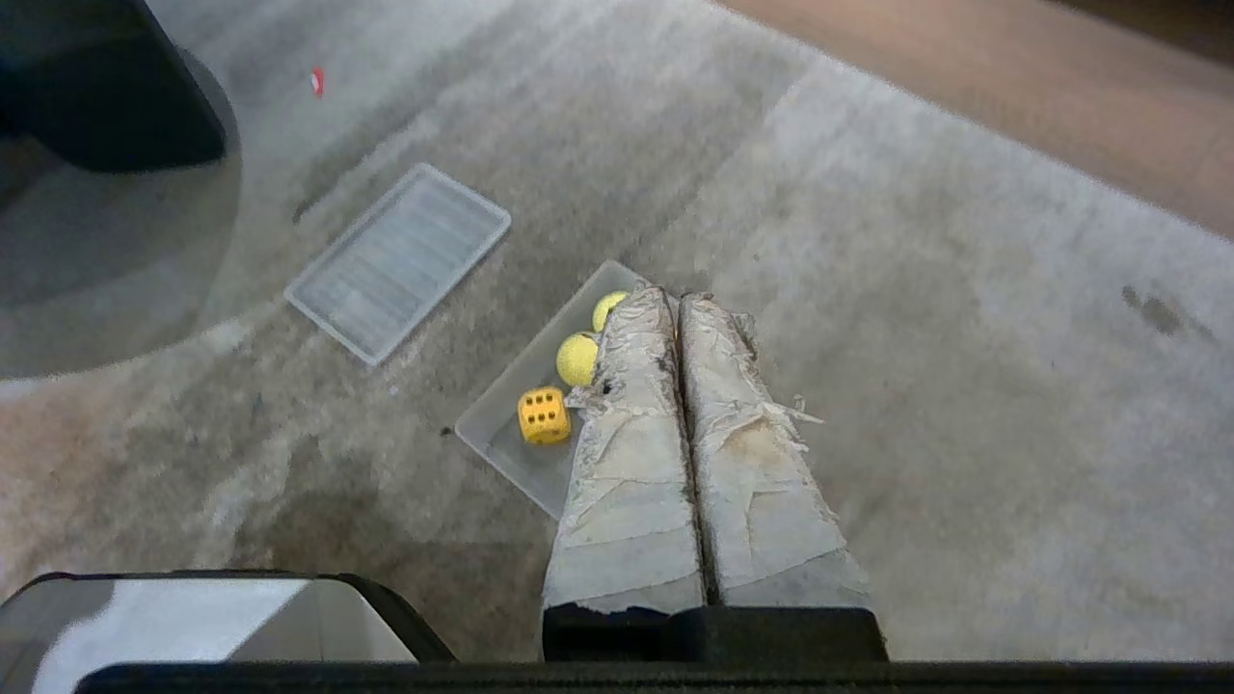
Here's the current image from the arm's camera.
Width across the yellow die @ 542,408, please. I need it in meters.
0.051 m
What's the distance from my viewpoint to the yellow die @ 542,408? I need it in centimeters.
68.1 cm
